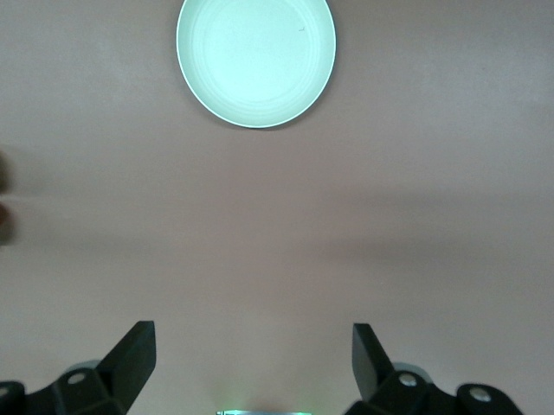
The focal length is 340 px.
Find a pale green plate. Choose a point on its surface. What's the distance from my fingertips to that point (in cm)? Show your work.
Where the fingertips would meet: pixel (257, 330), depth ≈ 16.4 cm
Pale green plate: pixel (256, 58), depth ≈ 49.4 cm
Ahead = object depth - fingertip depth = 49.4 - 16.4 = 33.0 cm
Right of the fingertips ≈ -2.3 cm
Down from the fingertips ≈ -28.3 cm
Distance = sqrt(ahead^2 + right^2 + down^2) = sqrt(33.0^2 + (-2.3)^2 + (-28.3)^2) = 43.5 cm
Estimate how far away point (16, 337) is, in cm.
61.5
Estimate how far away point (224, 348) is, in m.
0.626
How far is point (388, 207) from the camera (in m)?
0.560
